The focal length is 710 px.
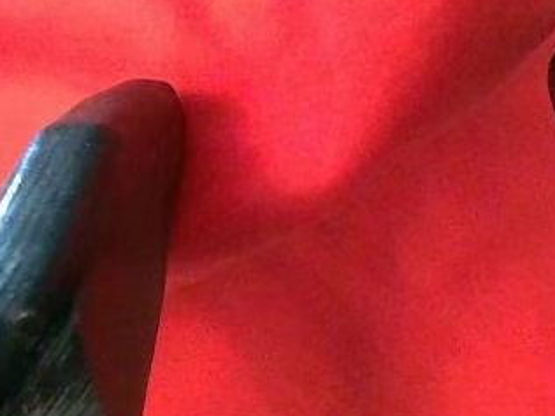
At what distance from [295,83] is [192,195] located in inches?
0.83

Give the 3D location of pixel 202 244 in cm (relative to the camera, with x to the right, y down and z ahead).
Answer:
(-1.0, 0.5, 10.1)

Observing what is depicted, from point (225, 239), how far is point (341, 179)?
0.065 feet

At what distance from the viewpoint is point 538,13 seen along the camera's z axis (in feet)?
0.28

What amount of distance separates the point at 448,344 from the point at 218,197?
53 mm

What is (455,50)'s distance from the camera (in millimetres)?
83

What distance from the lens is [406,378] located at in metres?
0.13

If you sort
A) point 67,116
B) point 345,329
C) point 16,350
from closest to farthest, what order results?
point 16,350, point 67,116, point 345,329

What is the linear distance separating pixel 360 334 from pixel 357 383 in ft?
0.04

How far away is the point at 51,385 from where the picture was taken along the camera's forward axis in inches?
2.39

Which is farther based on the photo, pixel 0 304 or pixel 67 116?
pixel 67 116

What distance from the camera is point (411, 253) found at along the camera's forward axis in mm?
115

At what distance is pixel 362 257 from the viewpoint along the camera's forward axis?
0.11 metres

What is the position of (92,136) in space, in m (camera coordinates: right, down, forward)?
(-0.019, -0.007, 0.072)

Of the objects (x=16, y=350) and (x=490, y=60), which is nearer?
(x=16, y=350)

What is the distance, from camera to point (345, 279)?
11.5 centimetres

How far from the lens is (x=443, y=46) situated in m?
0.08

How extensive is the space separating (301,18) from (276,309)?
1.90 inches

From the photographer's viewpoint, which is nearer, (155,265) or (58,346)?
(58,346)

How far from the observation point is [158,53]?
10.2 centimetres

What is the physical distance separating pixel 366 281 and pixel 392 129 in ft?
0.12

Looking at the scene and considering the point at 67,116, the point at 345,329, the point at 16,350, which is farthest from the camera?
the point at 345,329

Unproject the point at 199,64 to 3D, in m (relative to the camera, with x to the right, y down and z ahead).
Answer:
(-0.011, -0.020, 0.099)
